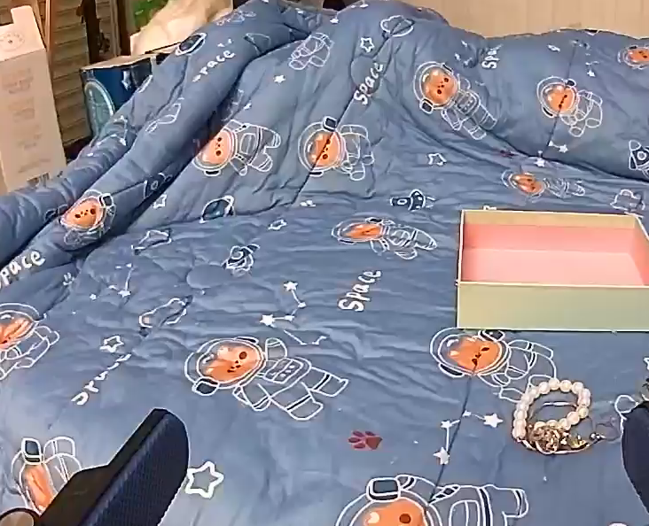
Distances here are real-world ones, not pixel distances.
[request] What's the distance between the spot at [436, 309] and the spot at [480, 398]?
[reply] 5 in
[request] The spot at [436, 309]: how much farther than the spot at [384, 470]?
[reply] 7 in
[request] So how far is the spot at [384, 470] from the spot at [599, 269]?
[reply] 14 in
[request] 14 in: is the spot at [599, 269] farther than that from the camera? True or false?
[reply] True
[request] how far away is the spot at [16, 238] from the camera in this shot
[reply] 22 in
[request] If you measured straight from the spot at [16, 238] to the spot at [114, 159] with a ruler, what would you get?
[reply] 8 in
